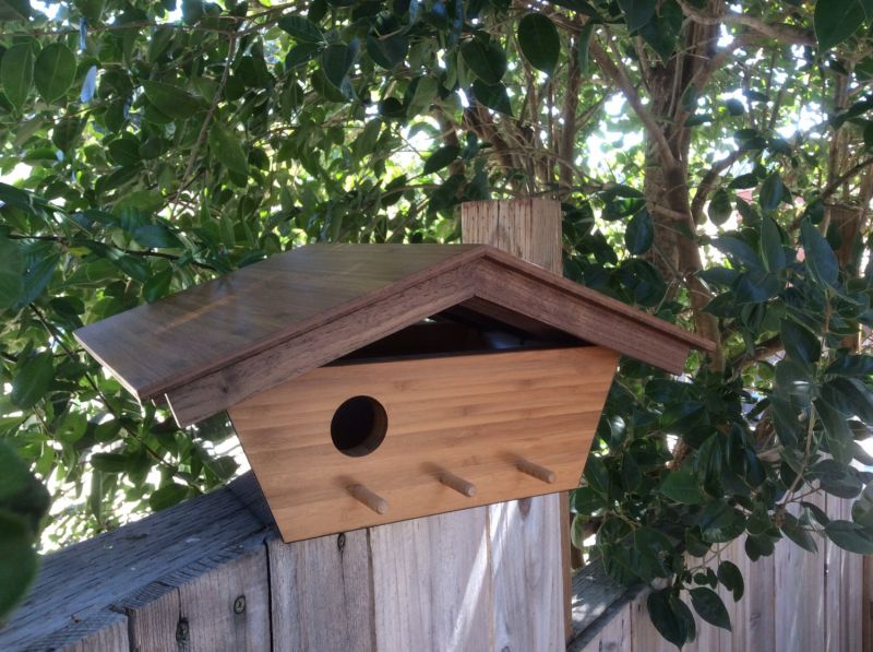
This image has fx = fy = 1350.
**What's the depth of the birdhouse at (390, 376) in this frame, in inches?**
36 in

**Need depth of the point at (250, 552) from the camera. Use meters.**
0.88 m

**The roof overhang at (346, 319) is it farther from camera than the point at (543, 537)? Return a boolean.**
false

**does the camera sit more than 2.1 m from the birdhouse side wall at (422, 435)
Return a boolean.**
false

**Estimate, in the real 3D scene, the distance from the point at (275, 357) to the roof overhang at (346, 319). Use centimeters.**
5 cm

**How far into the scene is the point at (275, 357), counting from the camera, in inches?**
33 in

